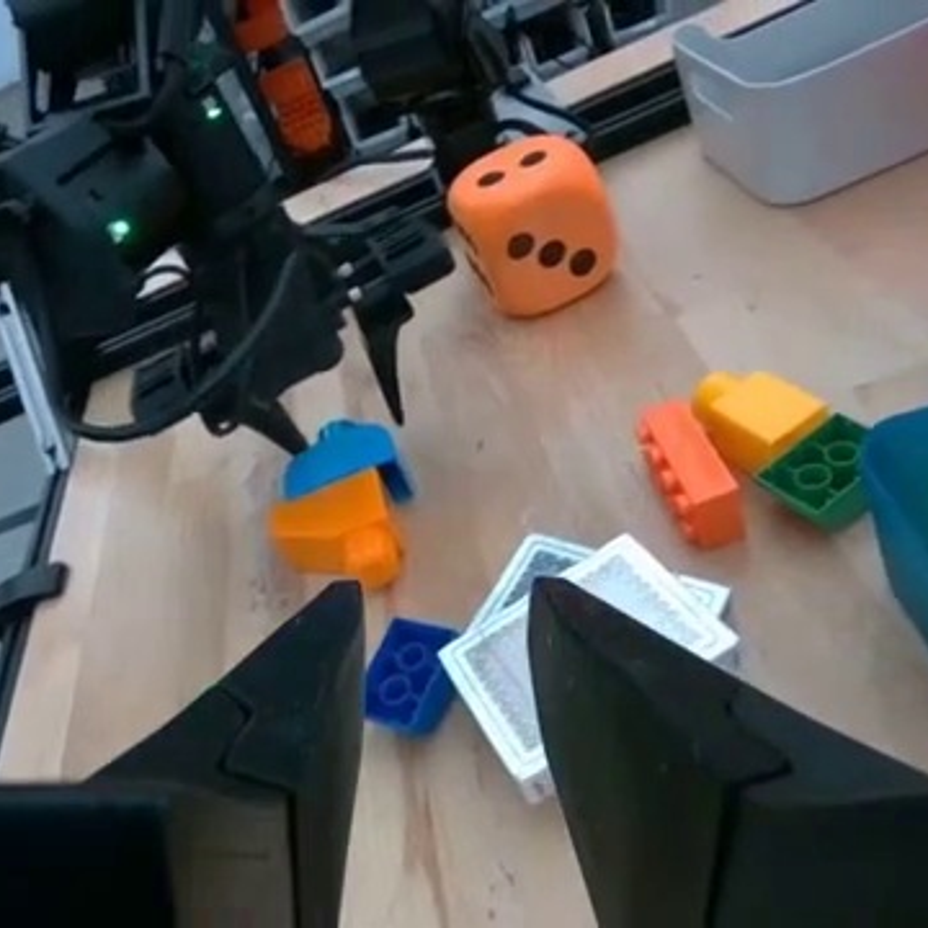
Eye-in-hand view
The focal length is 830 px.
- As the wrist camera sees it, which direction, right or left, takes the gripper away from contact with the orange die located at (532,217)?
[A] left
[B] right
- [A] left
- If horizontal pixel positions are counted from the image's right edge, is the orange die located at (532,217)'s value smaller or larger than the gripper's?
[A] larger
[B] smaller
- [B] smaller
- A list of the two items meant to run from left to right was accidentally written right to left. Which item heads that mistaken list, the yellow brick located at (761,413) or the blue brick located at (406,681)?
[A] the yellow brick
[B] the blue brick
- [A] the yellow brick
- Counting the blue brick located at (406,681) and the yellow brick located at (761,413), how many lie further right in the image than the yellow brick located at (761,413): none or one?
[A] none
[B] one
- [A] none
